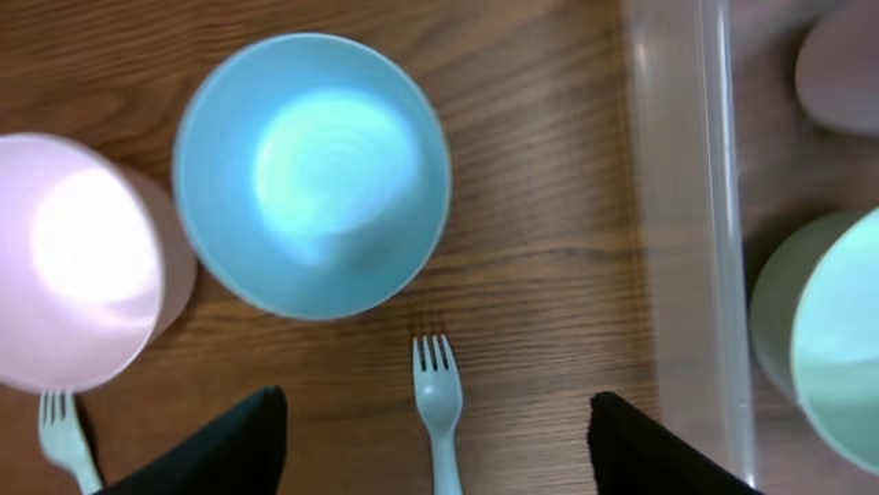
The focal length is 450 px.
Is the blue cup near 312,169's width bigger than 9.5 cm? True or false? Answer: True
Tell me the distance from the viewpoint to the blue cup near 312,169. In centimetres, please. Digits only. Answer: 23.4
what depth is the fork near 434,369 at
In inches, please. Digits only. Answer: 9.5
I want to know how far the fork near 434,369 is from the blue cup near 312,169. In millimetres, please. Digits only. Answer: 124
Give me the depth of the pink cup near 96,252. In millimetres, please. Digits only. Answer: 250
